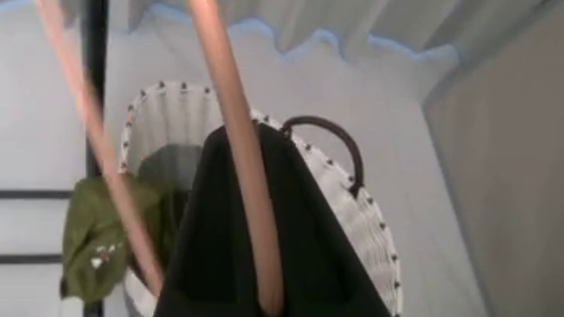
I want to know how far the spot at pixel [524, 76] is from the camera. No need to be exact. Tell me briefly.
4ft from the camera.
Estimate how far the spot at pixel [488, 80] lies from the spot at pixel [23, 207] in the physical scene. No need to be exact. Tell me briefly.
4ft
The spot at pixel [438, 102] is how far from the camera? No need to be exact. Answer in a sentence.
It's about 5ft away.
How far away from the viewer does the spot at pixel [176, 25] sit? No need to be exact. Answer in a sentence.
The camera is 5ft from the spot at pixel [176, 25].
